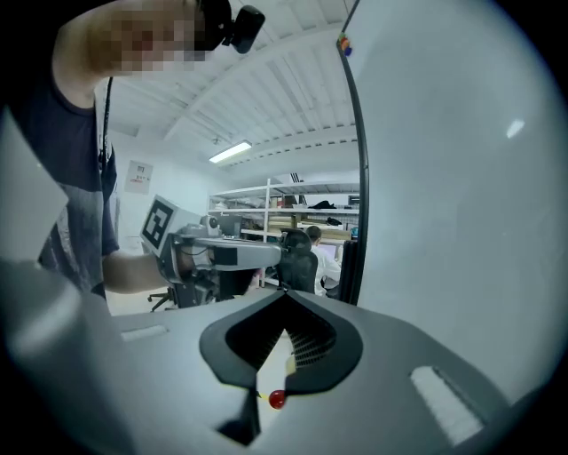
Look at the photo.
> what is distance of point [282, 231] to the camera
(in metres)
1.05 m
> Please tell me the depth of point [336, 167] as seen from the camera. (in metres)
2.55 m
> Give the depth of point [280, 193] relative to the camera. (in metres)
2.61 m
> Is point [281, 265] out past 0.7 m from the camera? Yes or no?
Yes
